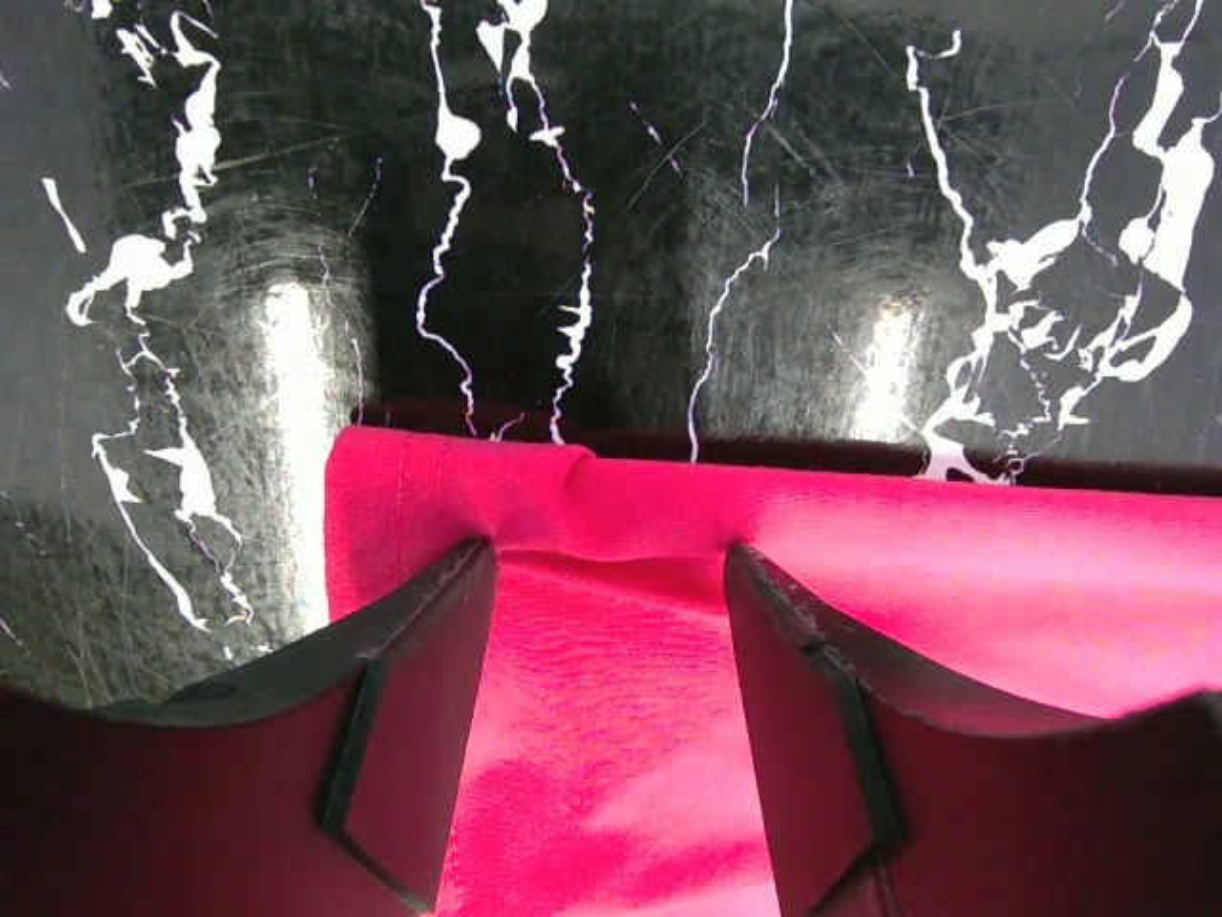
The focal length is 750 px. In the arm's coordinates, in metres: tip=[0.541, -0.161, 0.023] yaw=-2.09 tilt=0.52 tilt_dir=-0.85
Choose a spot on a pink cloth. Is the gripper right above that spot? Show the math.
Pink cloth: pixel (915, 612)
Where the gripper would land: (604, 562)
Error right in the picture ≈ 0.070 m
Error up in the picture ≈ -0.018 m
Picture right, in the arm's axes = (cos(yaw), sin(yaw)) = (cos(-2.09), sin(-2.09)) = (-0.496, -0.868)
Picture up, in the arm's axes = (-sin(yaw), cos(yaw)) = (0.868, -0.496)
Move = error right × picture right + error up × picture up = 0.070 × (-0.496, -0.868) + (-0.018) × (0.868, -0.496) = (-0.050, -0.052) m
Goal = tip + move = (0.541, -0.161) + (-0.050, -0.052) = (0.491, -0.213) m
Length of the move = √((-0.050)² + (-0.052)²) = 0.072 m
Lined up (within 0.02 m)? 0.072 ≥ 0.02, so no
